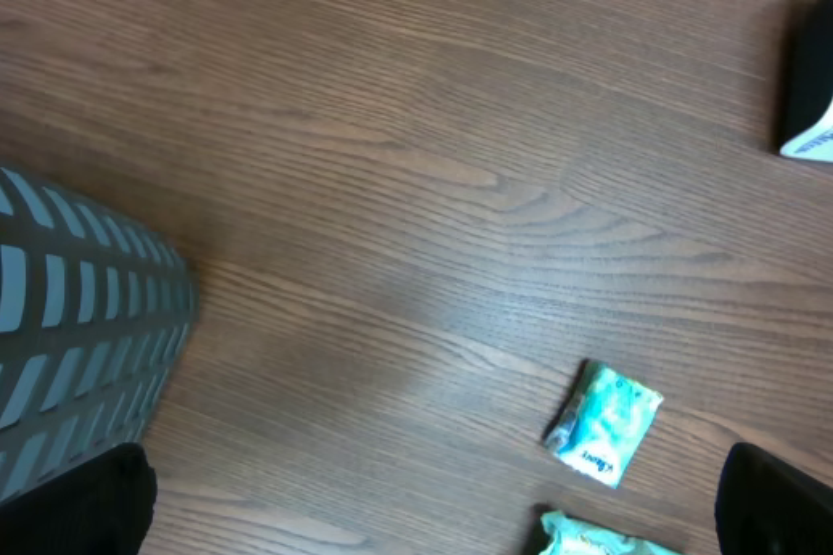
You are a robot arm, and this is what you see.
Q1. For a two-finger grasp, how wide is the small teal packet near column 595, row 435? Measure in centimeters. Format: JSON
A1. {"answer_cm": 5.4}

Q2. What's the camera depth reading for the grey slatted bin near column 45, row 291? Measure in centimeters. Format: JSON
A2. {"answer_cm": 17.4}

